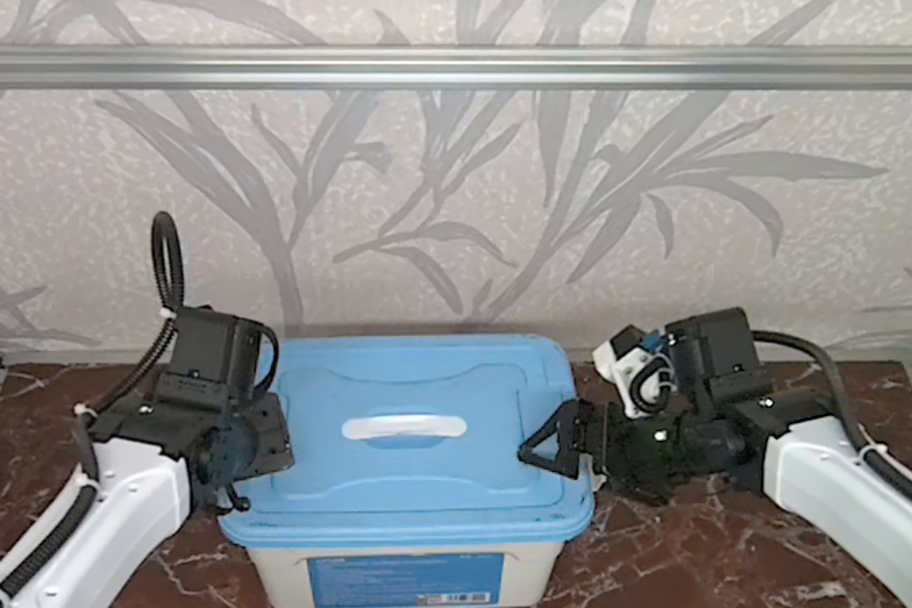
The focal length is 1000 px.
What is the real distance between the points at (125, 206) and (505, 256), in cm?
43.3
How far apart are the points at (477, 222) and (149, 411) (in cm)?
57.9
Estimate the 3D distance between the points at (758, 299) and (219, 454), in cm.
80.9
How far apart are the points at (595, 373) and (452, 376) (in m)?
0.144
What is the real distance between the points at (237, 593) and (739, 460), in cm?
54.0
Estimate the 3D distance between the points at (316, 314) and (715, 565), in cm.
55.5
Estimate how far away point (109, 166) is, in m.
1.069
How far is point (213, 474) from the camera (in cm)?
66.6
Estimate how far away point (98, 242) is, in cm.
114.9
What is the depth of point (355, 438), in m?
0.928
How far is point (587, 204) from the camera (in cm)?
112.4
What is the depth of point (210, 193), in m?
1.103
